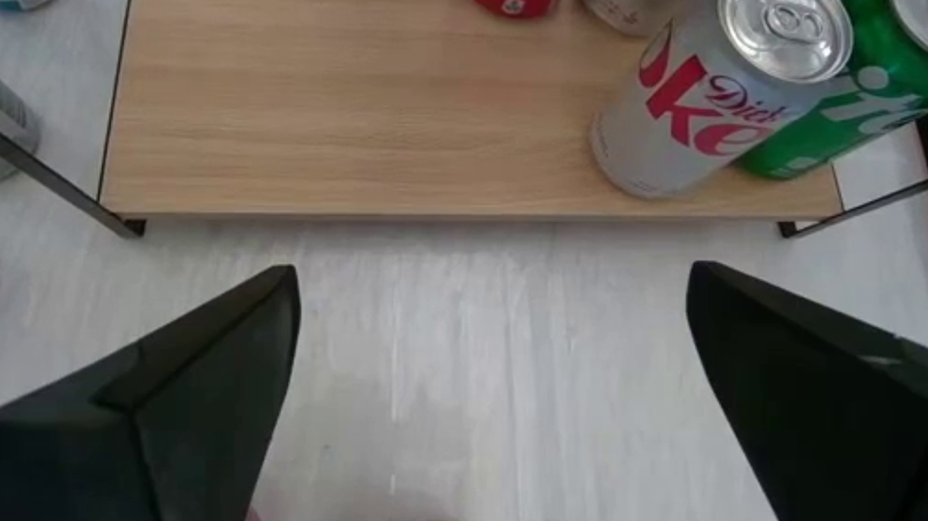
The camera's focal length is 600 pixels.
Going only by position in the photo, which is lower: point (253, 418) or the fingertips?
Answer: point (253, 418)
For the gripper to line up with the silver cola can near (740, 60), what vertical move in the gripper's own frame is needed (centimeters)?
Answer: up 2.7 centimetres
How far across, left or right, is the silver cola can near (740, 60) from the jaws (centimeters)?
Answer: right 10.1 centimetres
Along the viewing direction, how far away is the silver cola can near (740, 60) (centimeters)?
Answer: 21.7 centimetres
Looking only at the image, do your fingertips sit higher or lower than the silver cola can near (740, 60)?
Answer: lower
